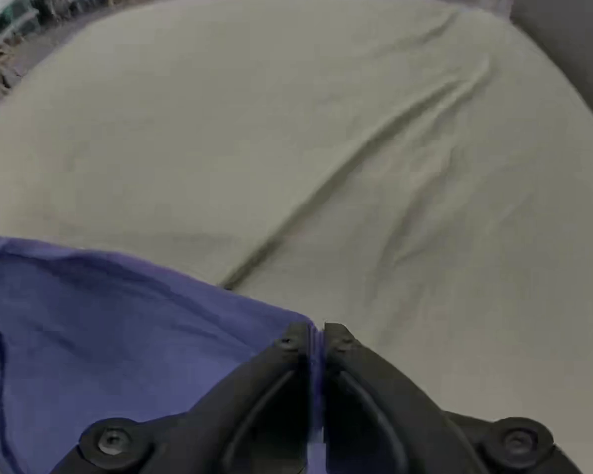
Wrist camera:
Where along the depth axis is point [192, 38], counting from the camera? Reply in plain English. About 676mm from the camera.
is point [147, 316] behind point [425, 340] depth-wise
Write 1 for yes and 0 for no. 0
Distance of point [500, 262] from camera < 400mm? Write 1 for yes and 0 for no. 1
